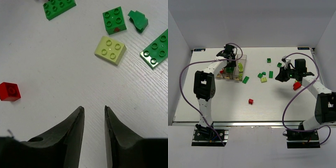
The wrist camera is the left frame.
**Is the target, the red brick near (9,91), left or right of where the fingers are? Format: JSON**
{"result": "left"}

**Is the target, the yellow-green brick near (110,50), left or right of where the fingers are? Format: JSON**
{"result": "right"}

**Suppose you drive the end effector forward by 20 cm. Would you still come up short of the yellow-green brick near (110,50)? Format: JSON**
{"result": false}

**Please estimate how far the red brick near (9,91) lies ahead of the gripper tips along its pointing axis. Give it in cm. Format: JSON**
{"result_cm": 11.3}

